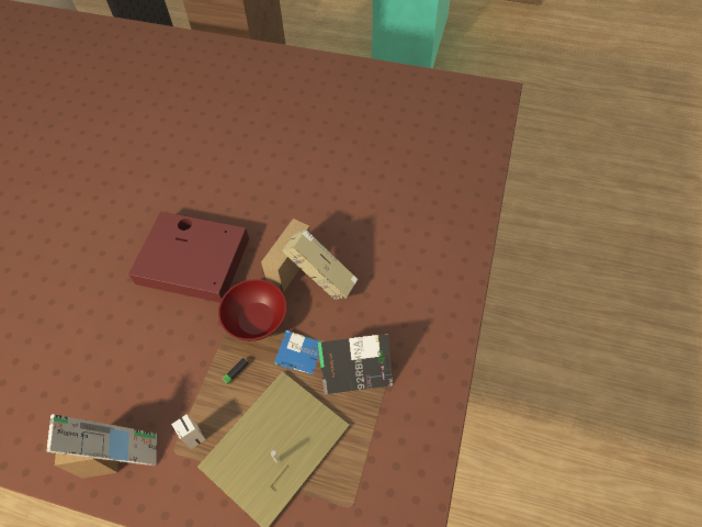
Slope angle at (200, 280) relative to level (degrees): 0
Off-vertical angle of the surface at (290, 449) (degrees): 90
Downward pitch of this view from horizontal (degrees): 59
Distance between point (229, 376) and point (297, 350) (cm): 12.2
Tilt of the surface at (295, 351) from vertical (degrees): 79
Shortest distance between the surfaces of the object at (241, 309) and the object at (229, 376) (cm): 3.0
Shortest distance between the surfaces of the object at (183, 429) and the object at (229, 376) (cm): 8.0
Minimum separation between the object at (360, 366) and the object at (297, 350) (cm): 0.6
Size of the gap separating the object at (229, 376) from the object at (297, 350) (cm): 4.6
